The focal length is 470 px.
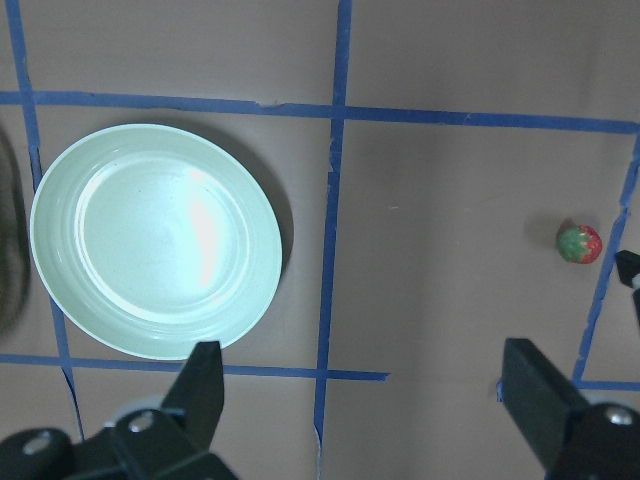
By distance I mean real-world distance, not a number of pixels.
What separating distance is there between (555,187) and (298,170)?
0.21m

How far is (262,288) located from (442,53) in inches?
8.98

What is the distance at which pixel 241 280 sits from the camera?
39.1 centimetres

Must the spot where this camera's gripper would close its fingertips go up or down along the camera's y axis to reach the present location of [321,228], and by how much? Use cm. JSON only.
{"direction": "up", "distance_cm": 4.7}

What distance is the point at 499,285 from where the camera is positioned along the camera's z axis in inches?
15.84

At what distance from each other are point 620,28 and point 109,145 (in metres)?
0.38

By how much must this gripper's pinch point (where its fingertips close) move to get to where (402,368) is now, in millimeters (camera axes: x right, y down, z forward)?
(58, 81, 272)

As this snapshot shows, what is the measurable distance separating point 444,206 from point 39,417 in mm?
430

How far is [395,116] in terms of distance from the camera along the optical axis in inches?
14.03

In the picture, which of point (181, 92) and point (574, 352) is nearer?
point (181, 92)

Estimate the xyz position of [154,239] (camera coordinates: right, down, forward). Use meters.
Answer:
(-0.142, 0.000, 0.383)

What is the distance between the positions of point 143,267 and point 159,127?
0.398 feet

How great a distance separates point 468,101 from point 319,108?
11.3 cm

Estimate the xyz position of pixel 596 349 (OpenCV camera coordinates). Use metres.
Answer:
(0.245, 0.101, 0.424)

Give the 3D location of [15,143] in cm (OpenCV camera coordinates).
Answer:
(-24.4, -7.5, 36.5)

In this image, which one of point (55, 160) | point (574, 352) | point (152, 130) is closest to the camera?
point (152, 130)

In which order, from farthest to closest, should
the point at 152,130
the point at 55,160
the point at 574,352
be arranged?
the point at 574,352 > the point at 55,160 > the point at 152,130

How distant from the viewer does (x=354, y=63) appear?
344mm

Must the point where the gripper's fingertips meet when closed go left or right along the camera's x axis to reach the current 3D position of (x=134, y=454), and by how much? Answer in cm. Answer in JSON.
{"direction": "left", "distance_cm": 4.8}

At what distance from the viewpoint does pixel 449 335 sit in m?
0.42

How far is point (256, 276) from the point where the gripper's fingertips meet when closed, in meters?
0.24

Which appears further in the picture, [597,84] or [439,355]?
[439,355]

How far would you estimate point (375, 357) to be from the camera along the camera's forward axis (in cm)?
42.7

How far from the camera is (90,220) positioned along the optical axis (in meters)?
0.38

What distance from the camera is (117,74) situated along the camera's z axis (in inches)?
13.67

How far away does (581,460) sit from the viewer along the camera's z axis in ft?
0.27

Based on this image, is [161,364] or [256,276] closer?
[256,276]
